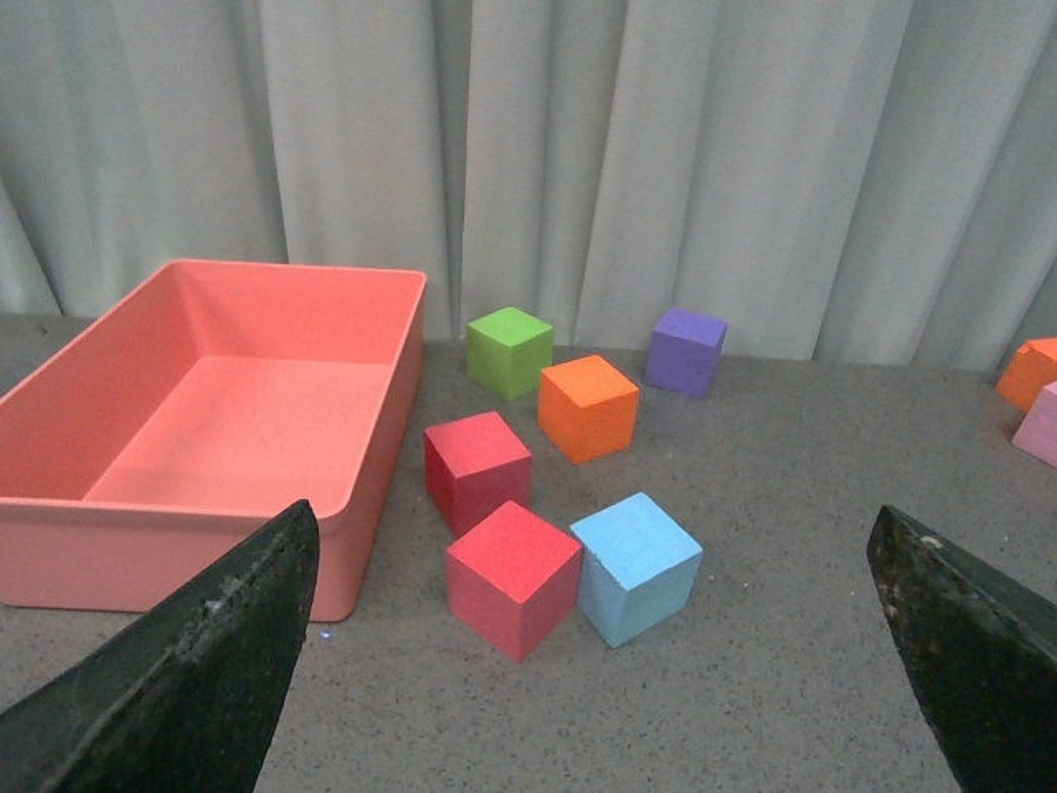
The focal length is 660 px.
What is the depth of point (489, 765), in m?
0.348
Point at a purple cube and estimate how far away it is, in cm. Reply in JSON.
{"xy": [687, 339], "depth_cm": 63.1}
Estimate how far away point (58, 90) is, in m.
0.621
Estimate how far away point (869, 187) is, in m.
0.646
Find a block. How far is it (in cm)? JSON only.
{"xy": [516, 565], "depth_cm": 38.7}
